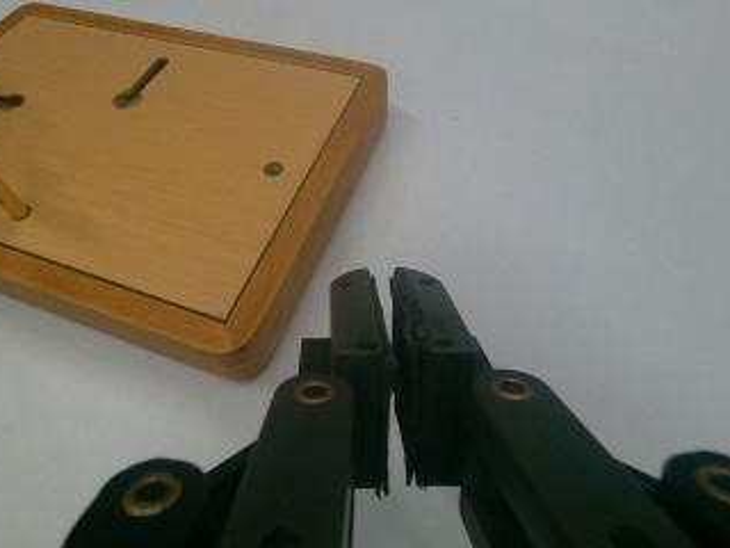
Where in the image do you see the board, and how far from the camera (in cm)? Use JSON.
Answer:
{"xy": [142, 206], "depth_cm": 14.8}

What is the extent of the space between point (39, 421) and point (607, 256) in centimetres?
17.8

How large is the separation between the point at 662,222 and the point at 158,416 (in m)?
0.171

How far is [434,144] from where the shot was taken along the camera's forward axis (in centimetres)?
18.8

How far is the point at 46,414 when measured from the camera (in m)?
0.134

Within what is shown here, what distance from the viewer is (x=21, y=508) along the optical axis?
121mm

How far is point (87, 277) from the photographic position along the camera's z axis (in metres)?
0.136

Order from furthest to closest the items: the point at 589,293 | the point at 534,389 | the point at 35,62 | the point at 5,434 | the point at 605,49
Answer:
the point at 605,49 > the point at 35,62 > the point at 589,293 > the point at 5,434 > the point at 534,389

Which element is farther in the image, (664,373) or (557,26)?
(557,26)

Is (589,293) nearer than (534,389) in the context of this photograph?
No

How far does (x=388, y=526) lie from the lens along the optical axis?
121 millimetres

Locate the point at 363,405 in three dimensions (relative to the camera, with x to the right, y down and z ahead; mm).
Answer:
(0, 20, 76)

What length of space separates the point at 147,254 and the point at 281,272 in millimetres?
40

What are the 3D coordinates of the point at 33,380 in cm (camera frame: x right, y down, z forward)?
(-9.7, 3.1, 13.9)

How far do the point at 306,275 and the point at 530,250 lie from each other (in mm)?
73

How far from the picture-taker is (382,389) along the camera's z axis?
7.6 centimetres

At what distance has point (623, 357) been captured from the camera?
14.5 cm

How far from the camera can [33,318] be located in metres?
0.149
